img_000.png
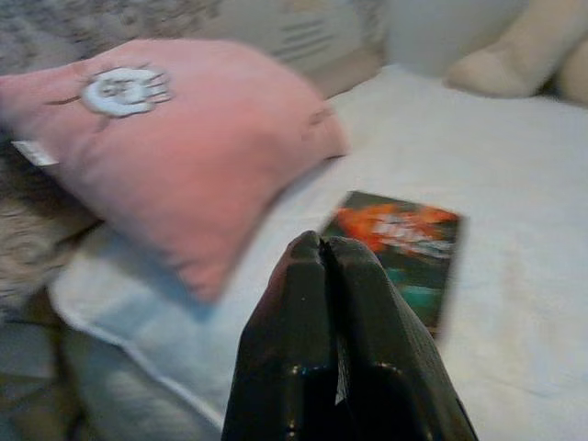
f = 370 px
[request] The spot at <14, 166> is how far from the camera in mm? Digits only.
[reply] 368
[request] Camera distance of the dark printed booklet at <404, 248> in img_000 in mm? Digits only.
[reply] 370
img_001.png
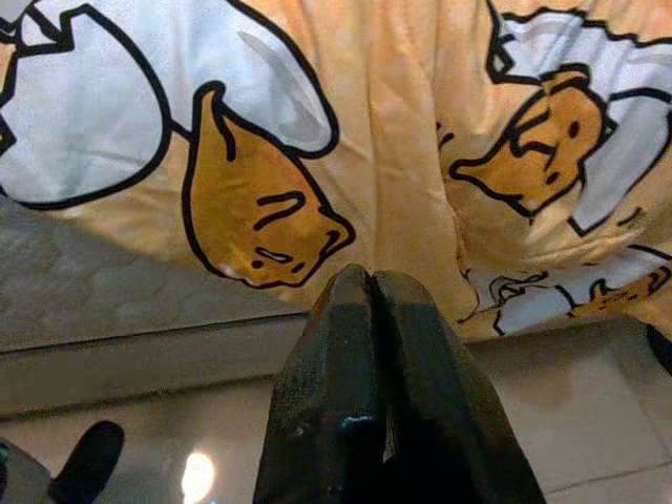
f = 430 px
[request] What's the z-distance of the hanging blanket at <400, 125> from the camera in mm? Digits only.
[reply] 267
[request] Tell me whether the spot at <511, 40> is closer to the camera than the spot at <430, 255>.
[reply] yes
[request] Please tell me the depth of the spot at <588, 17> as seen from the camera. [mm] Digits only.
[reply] 289
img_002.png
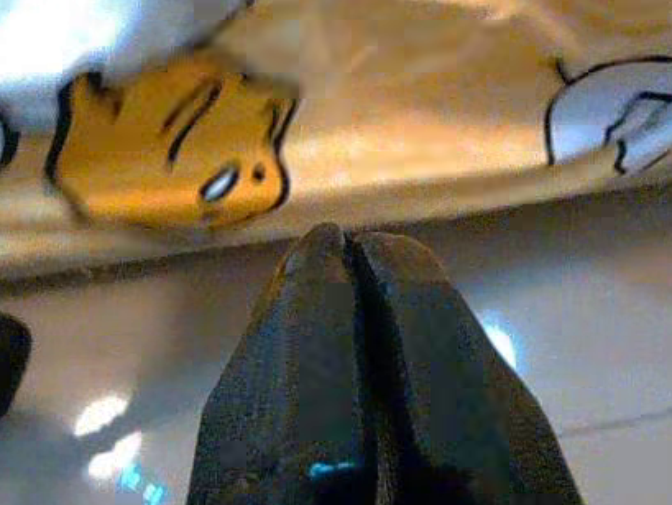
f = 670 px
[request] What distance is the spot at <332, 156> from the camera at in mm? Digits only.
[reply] 420
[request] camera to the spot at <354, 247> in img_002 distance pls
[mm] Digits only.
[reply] 94
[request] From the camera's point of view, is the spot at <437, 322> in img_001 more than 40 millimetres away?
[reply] yes
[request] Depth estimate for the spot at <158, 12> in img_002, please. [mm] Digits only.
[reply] 279
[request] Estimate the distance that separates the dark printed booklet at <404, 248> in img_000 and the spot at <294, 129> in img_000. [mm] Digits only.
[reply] 189
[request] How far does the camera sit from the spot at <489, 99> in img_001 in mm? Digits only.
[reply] 263
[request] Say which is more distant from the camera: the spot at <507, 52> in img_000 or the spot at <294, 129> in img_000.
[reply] spot at <507, 52> in img_000
